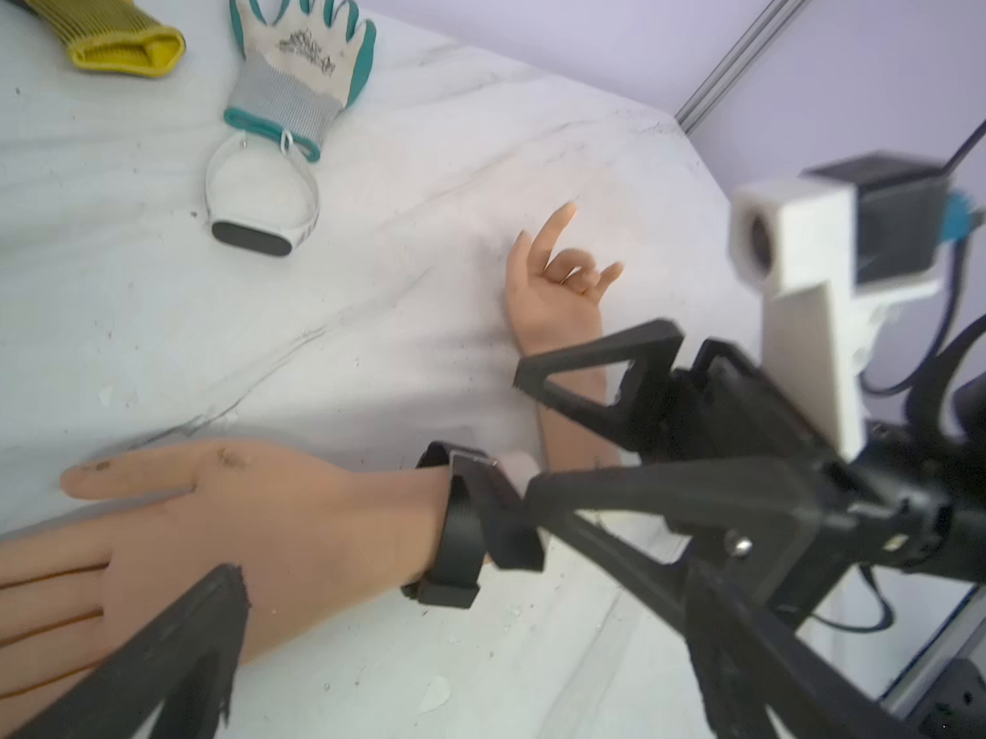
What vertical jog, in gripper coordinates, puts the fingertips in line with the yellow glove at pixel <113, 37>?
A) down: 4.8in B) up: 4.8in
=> B) up: 4.8in
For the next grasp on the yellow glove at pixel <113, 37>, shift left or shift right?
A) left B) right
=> A) left
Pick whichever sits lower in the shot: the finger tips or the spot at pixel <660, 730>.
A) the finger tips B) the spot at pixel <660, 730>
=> B) the spot at pixel <660, 730>
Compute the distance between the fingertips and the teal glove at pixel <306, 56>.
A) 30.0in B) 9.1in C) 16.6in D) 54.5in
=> C) 16.6in
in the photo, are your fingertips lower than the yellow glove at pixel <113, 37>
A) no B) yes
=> B) yes
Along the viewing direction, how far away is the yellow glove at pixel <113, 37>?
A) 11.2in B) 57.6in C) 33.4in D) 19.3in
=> A) 11.2in
